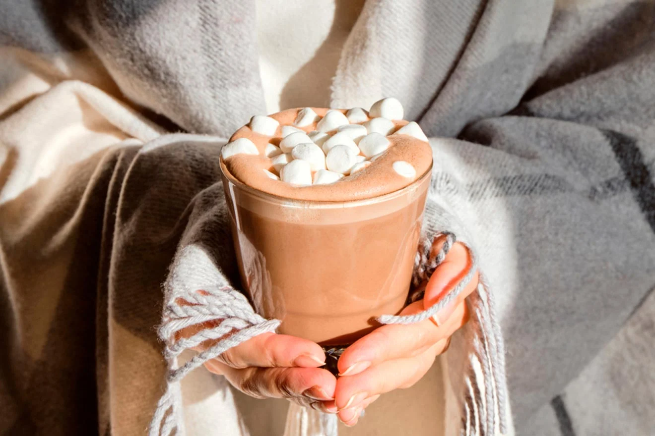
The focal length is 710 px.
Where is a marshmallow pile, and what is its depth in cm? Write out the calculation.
Location: (329, 142)
Endpoints: (223, 156), (422, 131)
Size in pixels = √((422 − 223)² + (156 − 131)²) = 201 px
Physical size ≈ 8.9 cm
Distance = focal length × physical size ÷ size in pixels = 710 × 8.9 ÷ 201 = 31.4 cm
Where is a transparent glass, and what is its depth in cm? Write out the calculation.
Location: (327, 257)
Endpoints: (236, 253), (413, 261)
Size in pixels = √((413 − 236)² + (261 − 253)²) = 177 px
Physical size ≈ 7.7 cm
Distance = focal length × physical size ÷ size in pixels = 710 × 7.7 ÷ 177 = 30.9 cm
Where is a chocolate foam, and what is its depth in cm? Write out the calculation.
Location: (341, 188)
Endpoints: (223, 163), (429, 167)
Size in pixels = √((429 − 223)² + (167 − 163)²) = 206 px
Physical size ≈ 8.6 cm
Distance = focal length × physical size ÷ size in pixels = 710 × 8.6 ÷ 206 = 29.6 cm
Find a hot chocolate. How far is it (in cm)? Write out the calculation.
Location: (327, 214)
Endpoints: (317, 340), (337, 110)
Size in pixels = √((337 − 317)² + (340 − 110)²) = 231 px
Physical size ≈ 10.0 cm
Distance = focal length × physical size ÷ size in pixels = 710 × 10.0 ÷ 231 = 30.7 cm
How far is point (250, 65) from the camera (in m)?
0.449
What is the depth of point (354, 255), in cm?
30.4
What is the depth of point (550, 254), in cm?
44.6
